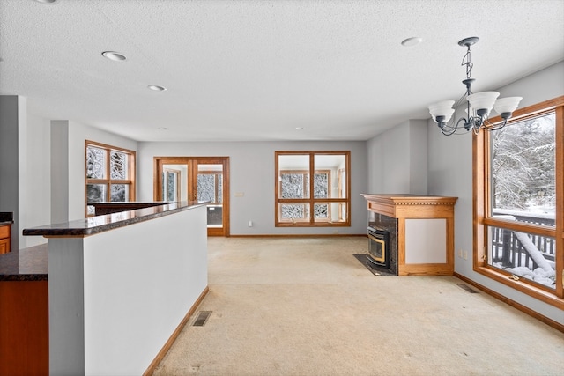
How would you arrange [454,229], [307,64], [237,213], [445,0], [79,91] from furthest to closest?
1. [237,213]
2. [454,229]
3. [79,91]
4. [307,64]
5. [445,0]

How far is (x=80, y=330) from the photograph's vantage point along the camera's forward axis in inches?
49.8

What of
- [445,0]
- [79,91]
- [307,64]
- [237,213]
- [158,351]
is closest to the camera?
[445,0]

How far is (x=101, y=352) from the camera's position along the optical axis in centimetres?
140

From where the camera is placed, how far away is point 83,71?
269 centimetres

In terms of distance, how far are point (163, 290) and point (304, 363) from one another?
3.76ft

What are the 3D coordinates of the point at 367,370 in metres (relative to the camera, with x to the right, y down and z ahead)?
(0.57, 1.23, 1.97)

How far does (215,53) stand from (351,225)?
18.4ft

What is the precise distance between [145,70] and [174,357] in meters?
2.41

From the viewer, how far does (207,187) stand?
7125 mm

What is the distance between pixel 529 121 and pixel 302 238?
4.71 metres

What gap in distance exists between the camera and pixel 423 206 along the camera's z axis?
405cm

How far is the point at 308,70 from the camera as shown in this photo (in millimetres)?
2674

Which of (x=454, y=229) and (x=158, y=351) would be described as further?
(x=454, y=229)

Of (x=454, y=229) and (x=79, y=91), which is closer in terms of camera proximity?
(x=79, y=91)

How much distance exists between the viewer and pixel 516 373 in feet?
6.35

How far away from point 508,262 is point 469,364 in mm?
1787

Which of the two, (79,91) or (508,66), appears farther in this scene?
(79,91)

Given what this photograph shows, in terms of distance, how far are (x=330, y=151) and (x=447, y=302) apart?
14.8ft

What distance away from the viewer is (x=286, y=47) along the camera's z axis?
2.22 meters

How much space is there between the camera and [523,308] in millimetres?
2854

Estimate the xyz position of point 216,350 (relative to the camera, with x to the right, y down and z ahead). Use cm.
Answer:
(-50, 123, 222)

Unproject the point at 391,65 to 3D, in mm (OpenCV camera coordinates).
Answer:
(970, -1083, 2582)
